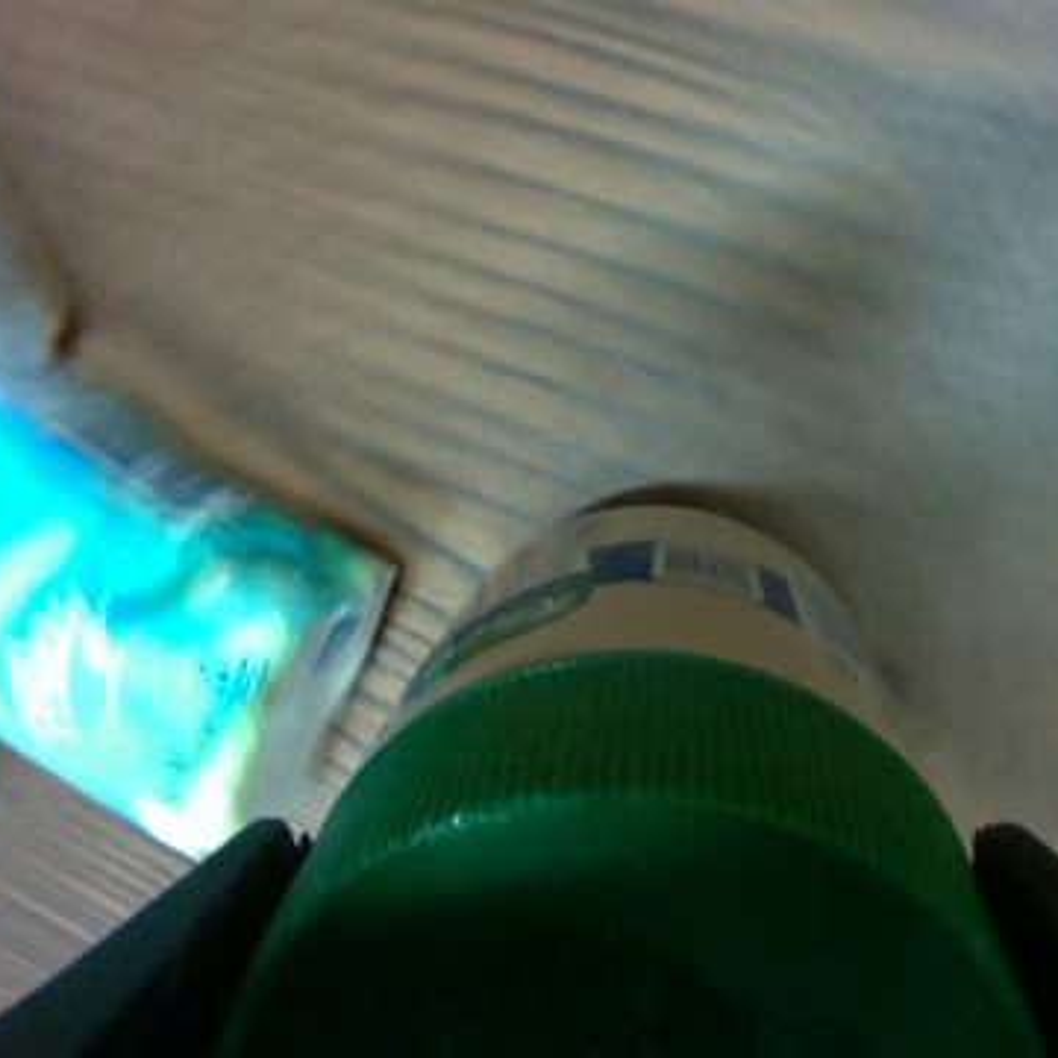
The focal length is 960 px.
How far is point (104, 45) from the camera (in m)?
0.159
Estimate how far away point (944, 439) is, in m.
0.148
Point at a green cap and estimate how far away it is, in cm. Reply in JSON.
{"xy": [633, 868], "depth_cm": 6.4}
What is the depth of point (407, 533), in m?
0.164
